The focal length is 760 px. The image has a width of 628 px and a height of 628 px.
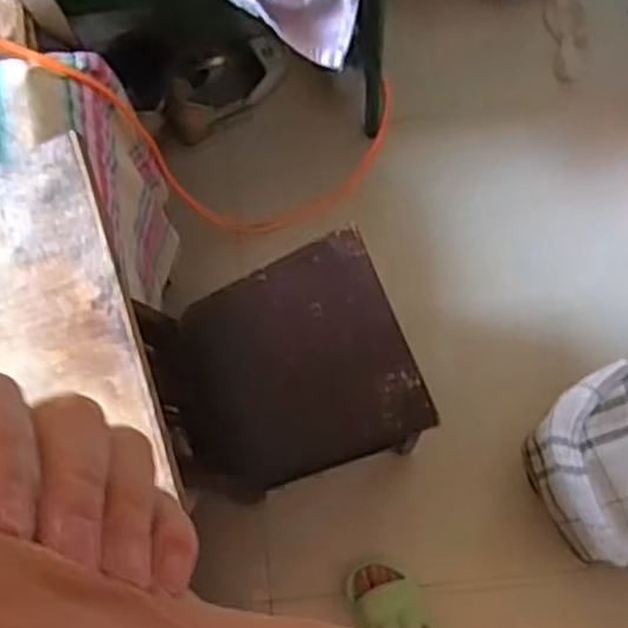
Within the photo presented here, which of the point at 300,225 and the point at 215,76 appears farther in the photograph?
the point at 215,76

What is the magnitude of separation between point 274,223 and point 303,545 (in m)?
0.551

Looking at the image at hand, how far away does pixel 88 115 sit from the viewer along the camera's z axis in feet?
3.313

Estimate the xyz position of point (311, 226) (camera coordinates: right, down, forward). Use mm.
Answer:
(-5, -134, 1359)

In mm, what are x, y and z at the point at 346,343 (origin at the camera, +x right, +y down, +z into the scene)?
(42, 45, 1002)

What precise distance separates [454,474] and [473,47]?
767 mm

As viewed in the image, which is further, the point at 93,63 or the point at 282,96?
the point at 282,96

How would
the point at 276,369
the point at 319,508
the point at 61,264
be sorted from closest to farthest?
the point at 61,264 → the point at 276,369 → the point at 319,508

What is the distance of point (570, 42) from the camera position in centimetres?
147.9

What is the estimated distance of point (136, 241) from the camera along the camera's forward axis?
3.629ft

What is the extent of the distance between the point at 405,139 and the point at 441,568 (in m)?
0.755

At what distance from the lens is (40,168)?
776mm

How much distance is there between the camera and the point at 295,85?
149.7cm

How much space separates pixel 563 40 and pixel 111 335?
1100 millimetres

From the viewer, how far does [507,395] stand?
1200 mm

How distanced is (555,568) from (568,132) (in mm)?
774

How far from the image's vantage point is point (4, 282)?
0.752 meters

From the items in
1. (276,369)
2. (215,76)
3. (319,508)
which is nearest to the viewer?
(276,369)

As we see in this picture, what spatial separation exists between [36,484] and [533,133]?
1.396 meters

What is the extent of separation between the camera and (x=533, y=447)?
1.063 meters

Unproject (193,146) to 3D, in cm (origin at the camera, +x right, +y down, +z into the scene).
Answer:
(-21.2, -27.6, 143.7)

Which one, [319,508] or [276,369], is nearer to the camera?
[276,369]

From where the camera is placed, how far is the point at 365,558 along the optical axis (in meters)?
1.201
